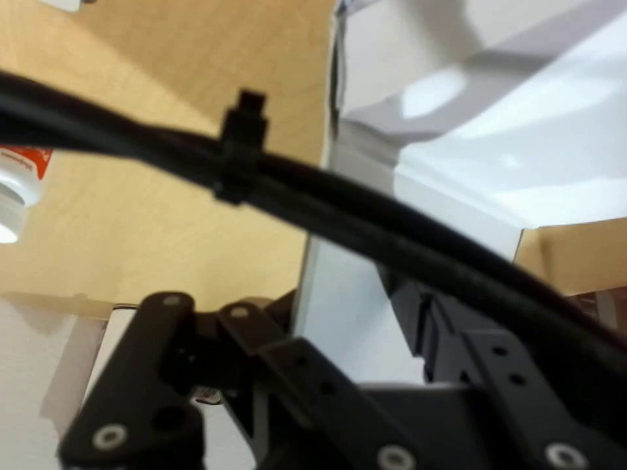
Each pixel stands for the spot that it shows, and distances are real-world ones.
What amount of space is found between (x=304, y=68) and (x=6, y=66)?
177mm

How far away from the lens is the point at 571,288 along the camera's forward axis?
1.578 ft

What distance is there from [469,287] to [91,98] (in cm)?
26.7

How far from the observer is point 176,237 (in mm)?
496

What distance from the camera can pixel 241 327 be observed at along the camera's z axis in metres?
0.113

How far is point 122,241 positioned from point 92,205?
0.089 meters

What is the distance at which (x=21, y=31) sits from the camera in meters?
0.243

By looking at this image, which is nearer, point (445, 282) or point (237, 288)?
point (445, 282)

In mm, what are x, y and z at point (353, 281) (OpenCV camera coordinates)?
(13, 16, 163)

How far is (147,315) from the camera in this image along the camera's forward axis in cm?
11.4

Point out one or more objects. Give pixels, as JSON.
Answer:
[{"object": "white box", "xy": [513, 131]}]

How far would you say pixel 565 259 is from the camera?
420 millimetres

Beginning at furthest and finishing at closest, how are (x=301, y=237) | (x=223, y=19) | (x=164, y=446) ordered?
(x=301, y=237) → (x=223, y=19) → (x=164, y=446)

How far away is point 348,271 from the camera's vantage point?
16.2cm

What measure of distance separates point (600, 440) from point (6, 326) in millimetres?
1117

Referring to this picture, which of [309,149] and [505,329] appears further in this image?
[309,149]

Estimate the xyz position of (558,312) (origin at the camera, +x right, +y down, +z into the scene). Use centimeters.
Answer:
(5.5, 1.8, 11.3)

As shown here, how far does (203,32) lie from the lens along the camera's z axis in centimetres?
23.0
